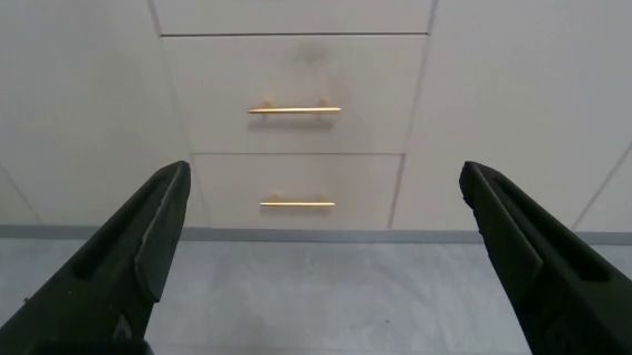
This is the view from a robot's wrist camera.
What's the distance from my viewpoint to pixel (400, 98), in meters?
0.602 m.
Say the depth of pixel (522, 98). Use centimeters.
60.5 cm.
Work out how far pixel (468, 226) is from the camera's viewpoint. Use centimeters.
82.1 cm.
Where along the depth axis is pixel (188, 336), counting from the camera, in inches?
27.1 in.
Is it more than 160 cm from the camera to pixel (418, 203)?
No.
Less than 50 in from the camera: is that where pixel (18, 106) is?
Yes.
